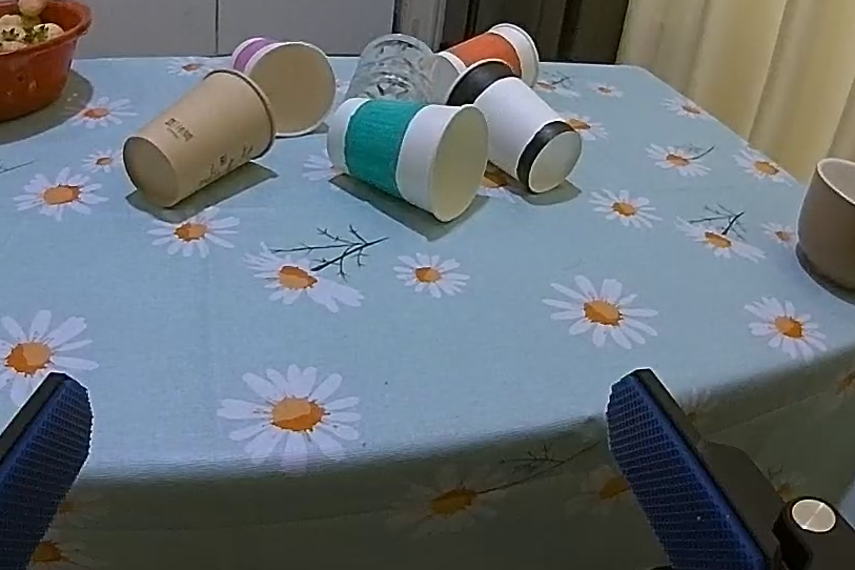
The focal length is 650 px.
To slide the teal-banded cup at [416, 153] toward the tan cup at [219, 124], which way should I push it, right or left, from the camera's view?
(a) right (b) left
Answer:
(b)
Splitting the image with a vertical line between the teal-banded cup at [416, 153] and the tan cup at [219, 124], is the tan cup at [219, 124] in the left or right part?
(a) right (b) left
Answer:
(b)
